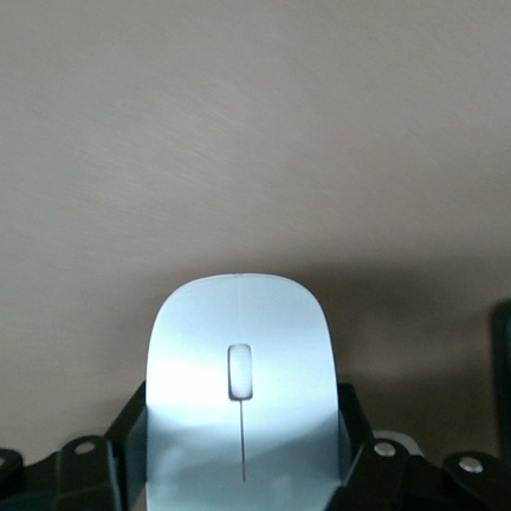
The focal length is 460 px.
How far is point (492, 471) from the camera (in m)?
0.102
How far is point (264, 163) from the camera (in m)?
0.171
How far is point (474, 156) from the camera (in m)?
0.174
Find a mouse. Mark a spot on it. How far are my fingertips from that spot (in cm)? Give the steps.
Where the fingertips would meet: pixel (247, 405), depth ≈ 16.4 cm
Mouse: pixel (241, 381), depth ≈ 13.7 cm
Forward = object depth - fingertip depth = 13.7 - 16.4 = -2.7 cm
Right of the fingertips ≈ 0.0 cm
Down from the fingertips ≈ -1.7 cm
Total distance = sqrt(forward^2 + right^2 + down^2) = sqrt((-2.7)^2 + 0.0^2 + (-1.7)^2) = 3.2 cm
